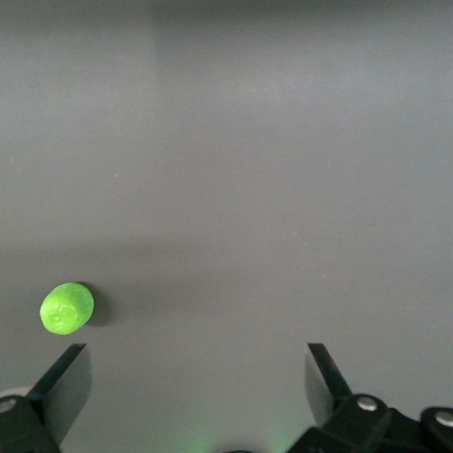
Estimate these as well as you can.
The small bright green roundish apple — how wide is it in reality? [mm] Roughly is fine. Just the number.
86
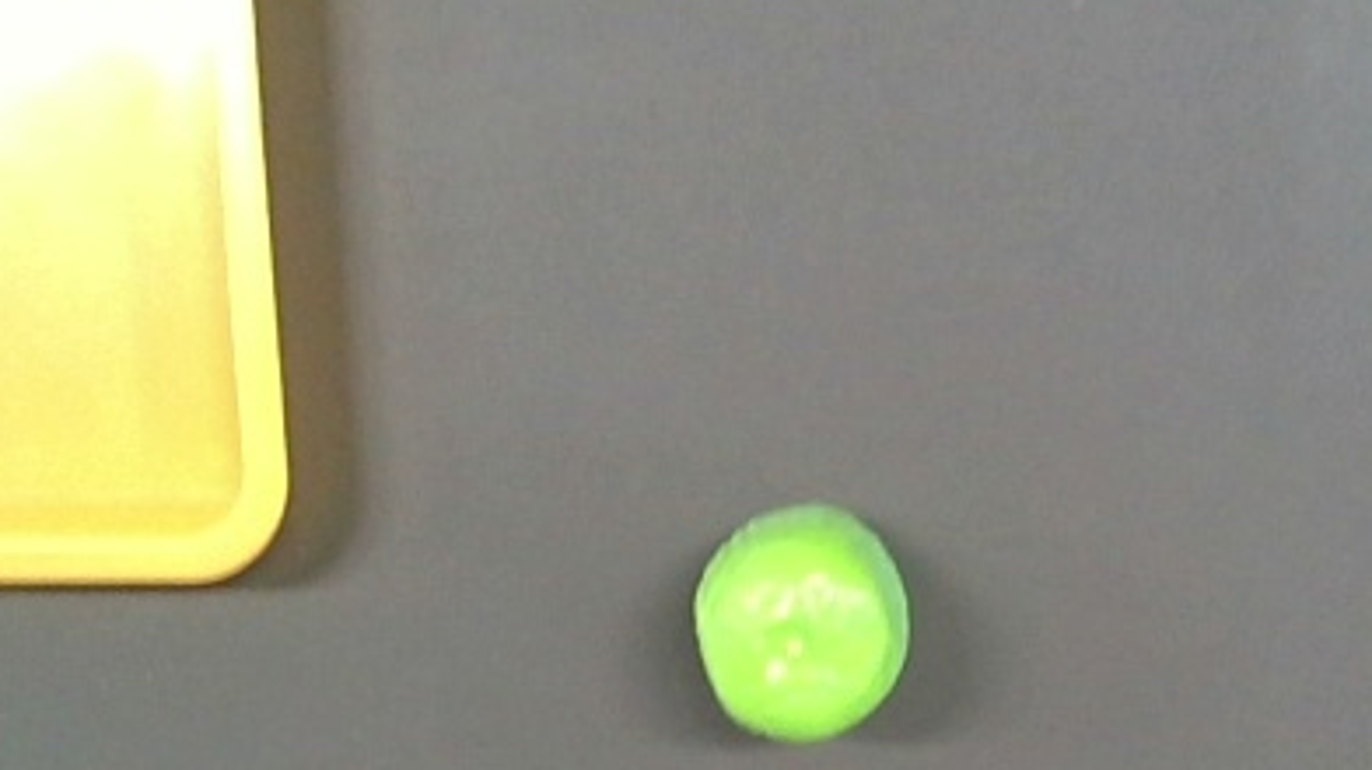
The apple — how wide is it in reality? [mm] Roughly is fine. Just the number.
68
